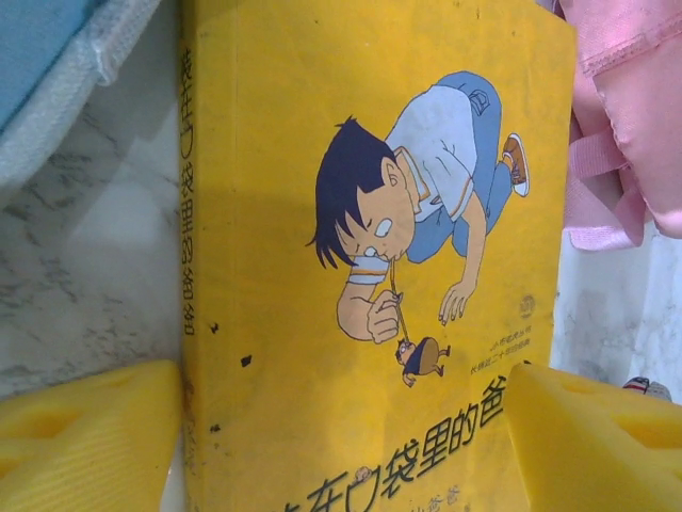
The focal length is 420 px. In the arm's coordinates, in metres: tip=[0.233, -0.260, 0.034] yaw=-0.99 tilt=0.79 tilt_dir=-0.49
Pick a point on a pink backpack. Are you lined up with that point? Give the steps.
Pink backpack: pixel (626, 127)
Spot straight below the gripper: (315, 368)
Error right in the picture ≈ 0.133 m
Error up in the picture ≈ 0.067 m
Picture right, in the arm's axes = (cos(yaw), sin(yaw)) = (cos(-0.99), sin(-0.99)) = (0.549, -0.836)
Picture up, in the arm's axes = (-sin(yaw), cos(yaw)) = (0.836, 0.549)
Move = error right × picture right + error up × picture up = 0.133 × (0.549, -0.836) + 0.067 × (0.836, 0.549) = (0.129, -0.074) m
New position = tip + move = (0.233, -0.260) + (0.129, -0.074) = (0.362, -0.334) m
Distance to move = √(0.129² + (-0.074)²) = 0.149 m
Lined up (within 0.02 m)? 0.149 ≥ 0.02, so no
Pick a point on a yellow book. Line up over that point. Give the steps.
Yellow book: pixel (373, 146)
Spot straight below the gripper: (315, 368)
Error right in the picture ≈ 0.018 m
Error up in the picture ≈ 0.054 m
Picture right, in the arm's axes = (cos(yaw), sin(yaw)) = (cos(-0.99), sin(-0.99)) = (0.549, -0.836)
Picture up, in the arm's axes = (-sin(yaw), cos(yaw)) = (0.836, 0.549)
Move = error right × picture right + error up × picture up = 0.018 × (0.549, -0.836) + 0.054 × (0.836, 0.549) = (0.055, 0.015) m
New position = tip + move = (0.233, -0.260) + (0.055, 0.015) = (0.288, -0.245) m
Distance to move = √(0.055² + 0.015²) = 0.057 m
Lined up before moving (within 0.02 m)? 0.057 ≥ 0.02, so no
